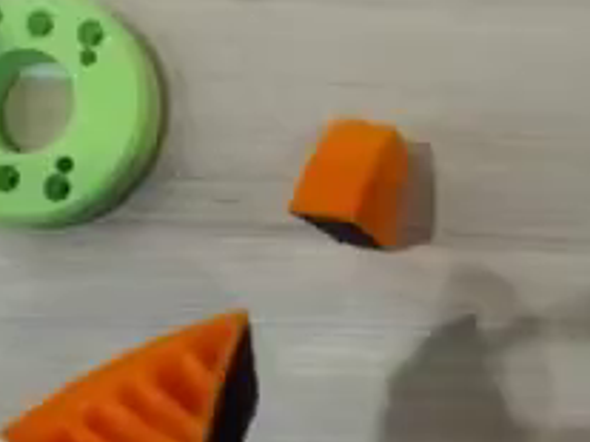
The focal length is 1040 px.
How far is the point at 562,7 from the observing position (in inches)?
15.20

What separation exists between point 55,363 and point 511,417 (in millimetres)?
172

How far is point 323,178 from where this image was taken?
316 millimetres

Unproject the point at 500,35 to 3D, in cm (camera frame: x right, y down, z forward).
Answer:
(7.7, -7.0, 39.0)

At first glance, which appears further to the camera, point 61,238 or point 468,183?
point 61,238

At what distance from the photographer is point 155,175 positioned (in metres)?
0.412

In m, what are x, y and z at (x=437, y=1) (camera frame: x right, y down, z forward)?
(0.054, -0.083, 0.397)

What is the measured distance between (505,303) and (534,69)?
8.8 centimetres

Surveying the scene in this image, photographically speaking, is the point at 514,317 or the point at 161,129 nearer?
the point at 514,317

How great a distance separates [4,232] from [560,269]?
0.690ft

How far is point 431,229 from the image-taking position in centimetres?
38.6

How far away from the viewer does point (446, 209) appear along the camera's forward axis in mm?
386

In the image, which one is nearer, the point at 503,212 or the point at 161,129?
the point at 503,212

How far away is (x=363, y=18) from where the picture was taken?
40.2 cm

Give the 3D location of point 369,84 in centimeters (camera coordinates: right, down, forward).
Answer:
(2.9, -5.2, 39.8)

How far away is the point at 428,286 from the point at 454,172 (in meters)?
0.044

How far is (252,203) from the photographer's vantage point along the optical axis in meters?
0.402

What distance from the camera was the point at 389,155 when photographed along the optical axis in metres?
0.340

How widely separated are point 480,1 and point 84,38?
0.481 feet

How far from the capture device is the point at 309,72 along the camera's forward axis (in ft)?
1.325
